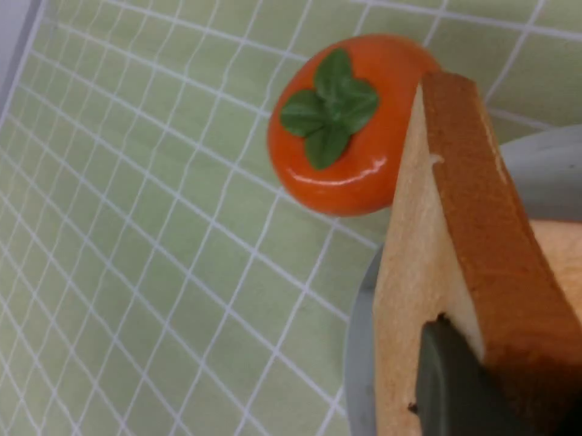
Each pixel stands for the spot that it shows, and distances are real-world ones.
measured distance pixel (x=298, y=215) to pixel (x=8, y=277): 40.9 cm
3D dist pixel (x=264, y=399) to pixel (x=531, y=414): 24.6 cm
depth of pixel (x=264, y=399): 31.8 cm
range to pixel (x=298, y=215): 33.0 cm
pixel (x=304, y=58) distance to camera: 35.4 cm
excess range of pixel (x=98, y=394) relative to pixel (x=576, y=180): 19.9 cm
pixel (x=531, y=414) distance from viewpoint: 9.0 cm
